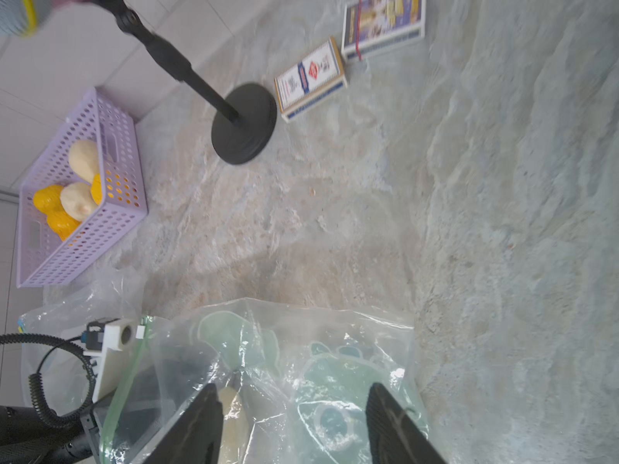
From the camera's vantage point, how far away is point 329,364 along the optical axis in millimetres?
270

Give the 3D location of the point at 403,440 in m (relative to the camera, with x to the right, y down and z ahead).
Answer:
(0.023, 0.048, 0.064)

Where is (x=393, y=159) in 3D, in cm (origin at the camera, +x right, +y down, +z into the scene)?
(8.9, -7.3, 29.3)

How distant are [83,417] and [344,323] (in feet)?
0.990

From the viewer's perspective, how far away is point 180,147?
46.7 centimetres

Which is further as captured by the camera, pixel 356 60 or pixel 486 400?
pixel 356 60

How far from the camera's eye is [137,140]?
1.758ft

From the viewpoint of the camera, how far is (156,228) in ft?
1.493

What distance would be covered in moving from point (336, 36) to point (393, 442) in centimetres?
41.1

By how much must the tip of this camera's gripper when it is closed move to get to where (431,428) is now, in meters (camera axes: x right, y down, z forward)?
(0.113, 0.107, 0.138)

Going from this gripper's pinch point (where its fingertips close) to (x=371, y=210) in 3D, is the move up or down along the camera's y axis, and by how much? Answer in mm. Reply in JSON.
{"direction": "up", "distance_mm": 76}

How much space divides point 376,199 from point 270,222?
13.9cm

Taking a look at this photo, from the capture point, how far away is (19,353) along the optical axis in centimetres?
60.1

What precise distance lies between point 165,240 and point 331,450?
381 millimetres

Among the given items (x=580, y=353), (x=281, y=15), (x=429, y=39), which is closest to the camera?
(x=580, y=353)

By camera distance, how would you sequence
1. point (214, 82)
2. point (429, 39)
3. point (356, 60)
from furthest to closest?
1. point (214, 82)
2. point (356, 60)
3. point (429, 39)

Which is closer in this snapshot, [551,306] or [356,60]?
[551,306]

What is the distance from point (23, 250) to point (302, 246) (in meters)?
0.649

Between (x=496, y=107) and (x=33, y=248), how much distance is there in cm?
85.3

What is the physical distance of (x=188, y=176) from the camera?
17.38 inches

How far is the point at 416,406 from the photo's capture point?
0.237m

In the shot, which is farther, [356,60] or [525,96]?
[356,60]

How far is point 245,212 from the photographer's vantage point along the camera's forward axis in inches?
14.60

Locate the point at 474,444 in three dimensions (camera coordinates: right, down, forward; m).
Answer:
(0.136, 0.164, 0.216)

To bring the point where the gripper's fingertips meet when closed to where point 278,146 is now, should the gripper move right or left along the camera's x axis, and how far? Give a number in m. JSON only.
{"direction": "left", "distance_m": 0.039}

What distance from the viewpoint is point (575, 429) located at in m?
0.196

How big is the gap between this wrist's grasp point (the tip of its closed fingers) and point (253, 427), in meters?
0.263
